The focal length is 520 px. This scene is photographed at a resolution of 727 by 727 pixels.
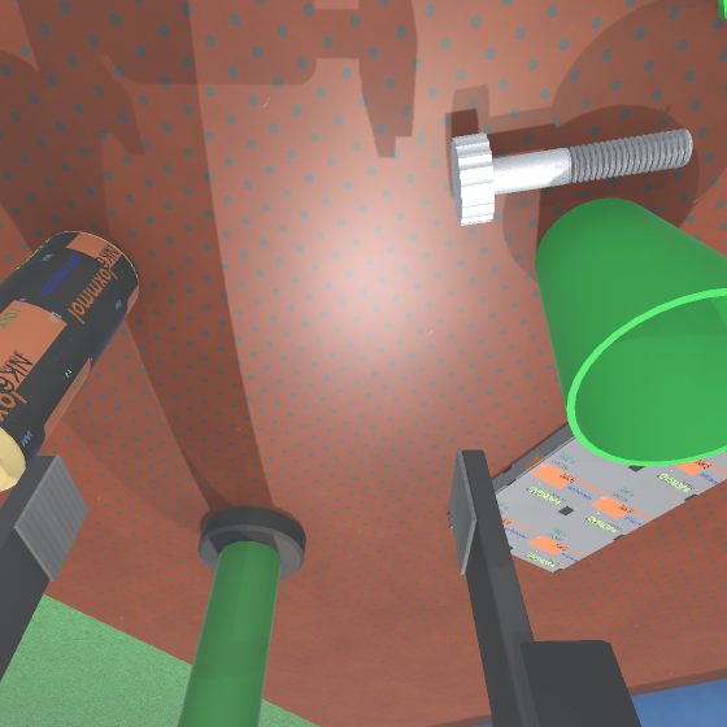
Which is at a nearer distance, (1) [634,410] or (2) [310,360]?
(1) [634,410]

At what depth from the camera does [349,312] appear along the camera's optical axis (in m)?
0.31

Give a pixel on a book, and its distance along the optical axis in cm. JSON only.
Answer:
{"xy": [588, 499], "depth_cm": 39.6}

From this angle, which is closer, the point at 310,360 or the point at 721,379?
the point at 721,379

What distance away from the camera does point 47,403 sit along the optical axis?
208 millimetres

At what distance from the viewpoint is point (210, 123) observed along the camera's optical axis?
0.24 meters

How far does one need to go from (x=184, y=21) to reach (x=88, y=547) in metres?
0.44

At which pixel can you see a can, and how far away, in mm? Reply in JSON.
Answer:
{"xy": [55, 336], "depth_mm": 220}

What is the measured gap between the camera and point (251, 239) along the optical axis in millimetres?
278

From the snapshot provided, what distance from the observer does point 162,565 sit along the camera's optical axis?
0.49 m

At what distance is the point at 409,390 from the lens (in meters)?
0.34

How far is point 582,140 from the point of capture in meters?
0.24

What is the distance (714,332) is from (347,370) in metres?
0.20

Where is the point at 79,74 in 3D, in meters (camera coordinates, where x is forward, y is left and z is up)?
(0.229, 0.125, 0.127)

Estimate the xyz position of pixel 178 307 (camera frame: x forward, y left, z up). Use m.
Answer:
(0.306, 0.108, 0.033)

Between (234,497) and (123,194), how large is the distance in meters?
0.25

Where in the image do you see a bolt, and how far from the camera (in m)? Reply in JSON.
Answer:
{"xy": [553, 166], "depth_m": 0.226}

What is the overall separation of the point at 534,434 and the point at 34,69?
1.150ft

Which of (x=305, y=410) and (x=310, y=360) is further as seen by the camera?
(x=305, y=410)

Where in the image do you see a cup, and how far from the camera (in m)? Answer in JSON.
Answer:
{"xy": [654, 362], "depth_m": 0.256}

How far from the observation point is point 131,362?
33.3 centimetres
